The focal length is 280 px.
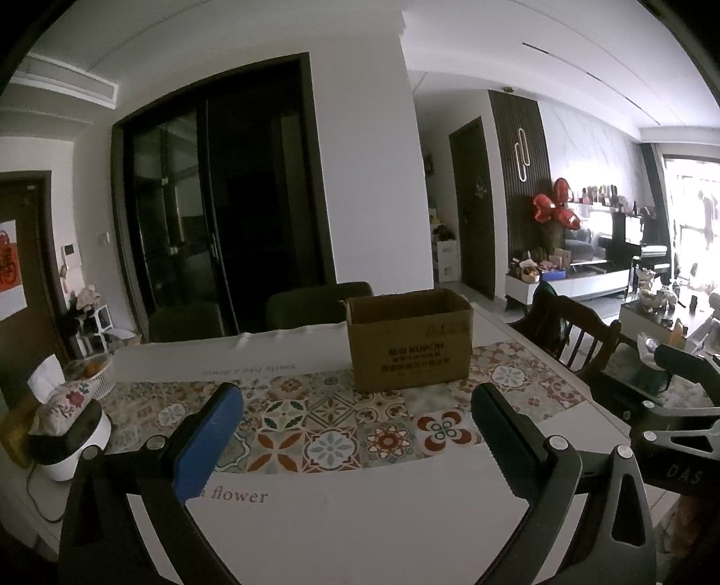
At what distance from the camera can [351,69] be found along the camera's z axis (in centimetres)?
119.6

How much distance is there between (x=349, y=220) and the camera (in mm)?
1508

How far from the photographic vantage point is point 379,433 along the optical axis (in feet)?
1.345

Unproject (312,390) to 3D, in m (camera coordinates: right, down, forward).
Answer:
(-0.092, 0.173, 0.546)

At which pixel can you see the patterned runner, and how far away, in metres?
(333, 428), 0.433 metres

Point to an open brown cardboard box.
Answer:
(409, 342)

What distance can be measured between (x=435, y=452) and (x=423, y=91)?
307.1 cm

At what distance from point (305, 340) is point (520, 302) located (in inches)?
88.55

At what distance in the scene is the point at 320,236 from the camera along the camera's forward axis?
153.7 cm

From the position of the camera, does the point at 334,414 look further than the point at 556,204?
No

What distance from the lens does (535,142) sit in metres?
2.037

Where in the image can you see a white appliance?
[92, 436]

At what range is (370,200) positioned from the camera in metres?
1.484

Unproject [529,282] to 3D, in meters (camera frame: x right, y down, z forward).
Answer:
(1.517, -0.205, 2.087)

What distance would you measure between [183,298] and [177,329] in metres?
0.977

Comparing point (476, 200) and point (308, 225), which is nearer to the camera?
point (308, 225)

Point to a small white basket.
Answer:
(92, 371)

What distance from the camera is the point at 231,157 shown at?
1453 millimetres

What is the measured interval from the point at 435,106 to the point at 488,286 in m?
2.238

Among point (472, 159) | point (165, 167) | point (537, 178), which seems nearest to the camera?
point (165, 167)

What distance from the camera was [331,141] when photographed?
1.352 m
